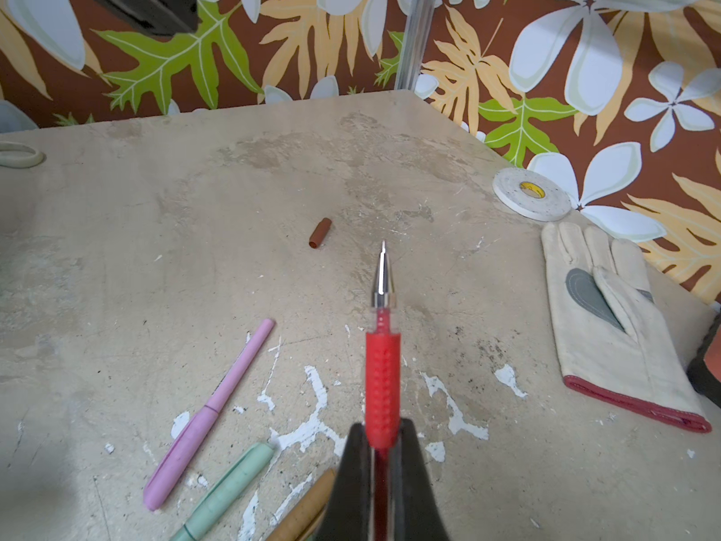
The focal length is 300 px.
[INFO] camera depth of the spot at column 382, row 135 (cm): 53.5
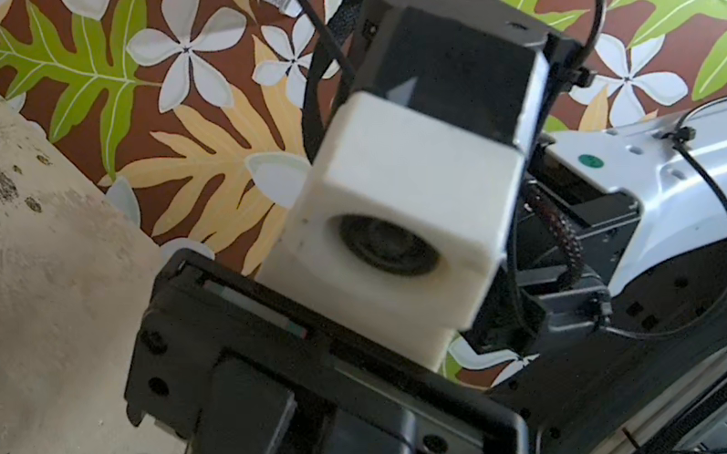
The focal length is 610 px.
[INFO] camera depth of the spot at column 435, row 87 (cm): 11.4
